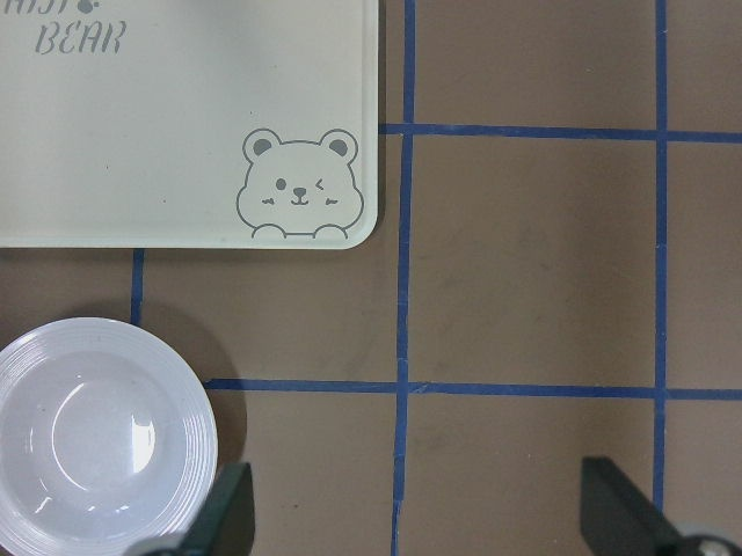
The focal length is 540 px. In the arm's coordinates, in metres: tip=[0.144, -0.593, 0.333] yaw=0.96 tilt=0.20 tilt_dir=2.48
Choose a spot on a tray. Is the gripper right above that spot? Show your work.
Tray: at (168, 122)
Spot straight below the gripper: (384, 372)
Error right in the picture ≈ -0.197 m
Error up in the picture ≈ 0.236 m
Picture right, in the arm's axes = (cos(yaw), sin(yaw)) = (cos(0.96), sin(0.96)) = (0.574, 0.819)
Picture up, in the arm's axes = (-sin(yaw), cos(yaw)) = (-0.819, 0.574)
Move = error right × picture right + error up × picture up = -0.197 × (0.574, 0.819) + 0.236 × (-0.819, 0.574) = (-0.306, -0.026) m
Target = tip + move = (0.144, -0.593) + (-0.306, -0.026) = (-0.162, -0.619) m
Distance to move = √((-0.306)² + (-0.026)²) = 0.307 m
Lined up (within 0.02 m)? 0.307 ≥ 0.02, so no
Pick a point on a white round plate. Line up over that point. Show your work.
White round plate: at (109, 431)
Spot straight below the gripper: (384, 372)
Error right in the picture ≈ -0.251 m
Error up in the picture ≈ -0.048 m
Picture right, in the arm's axes = (cos(yaw), sin(yaw)) = (cos(0.96), sin(0.96)) = (0.574, 0.819)
Picture up, in the arm's axes = (-sin(yaw), cos(yaw)) = (-0.819, 0.574)
Move = error right × picture right + error up × picture up = -0.251 × (0.574, 0.819) + (-0.048) × (-0.819, 0.574) = (-0.105, -0.233) m
Target = tip + move = (0.144, -0.593) + (-0.105, -0.233) = (0.039, -0.826) m
Distance to move = √((-0.105)² + (-0.233)²) = 0.256 m
Already lined up (within 0.02 m)? 0.256 ≥ 0.02, so no
